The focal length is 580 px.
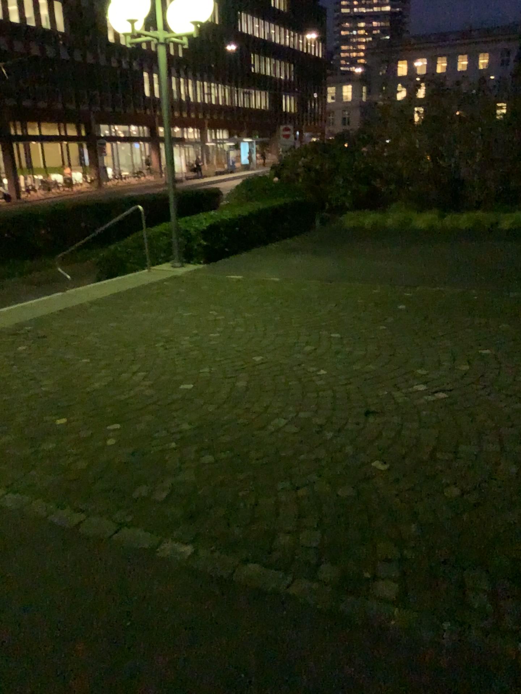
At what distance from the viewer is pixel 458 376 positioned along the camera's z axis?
4.09 meters

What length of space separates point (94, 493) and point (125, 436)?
613 millimetres

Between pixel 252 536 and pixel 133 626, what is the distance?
0.63 metres

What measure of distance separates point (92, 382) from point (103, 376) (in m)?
0.12

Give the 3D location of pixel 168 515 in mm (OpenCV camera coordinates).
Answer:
(-414, 800, 2629)

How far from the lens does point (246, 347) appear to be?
16.3 ft

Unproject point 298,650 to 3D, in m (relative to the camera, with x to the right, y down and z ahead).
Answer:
(0.13, 1.01, 1.87)

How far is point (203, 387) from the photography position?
411 cm

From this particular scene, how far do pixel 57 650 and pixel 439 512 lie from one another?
1.62m

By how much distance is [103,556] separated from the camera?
2.37 metres

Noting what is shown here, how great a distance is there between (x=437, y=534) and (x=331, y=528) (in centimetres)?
44

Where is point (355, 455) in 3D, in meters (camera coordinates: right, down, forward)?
(0.51, 0.62, 3.08)

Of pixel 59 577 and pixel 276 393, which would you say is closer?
pixel 59 577

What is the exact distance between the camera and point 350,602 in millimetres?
2074

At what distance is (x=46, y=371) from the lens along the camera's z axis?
15.1 feet

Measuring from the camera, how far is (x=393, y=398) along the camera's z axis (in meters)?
3.79

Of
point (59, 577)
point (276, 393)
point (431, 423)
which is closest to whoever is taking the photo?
point (59, 577)

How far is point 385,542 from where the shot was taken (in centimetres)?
238

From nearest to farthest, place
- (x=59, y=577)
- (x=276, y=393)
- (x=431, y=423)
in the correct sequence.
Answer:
(x=59, y=577)
(x=431, y=423)
(x=276, y=393)

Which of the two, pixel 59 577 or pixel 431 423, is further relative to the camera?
pixel 431 423

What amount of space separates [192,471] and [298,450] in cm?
59

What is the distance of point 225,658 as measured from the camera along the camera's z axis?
184 cm
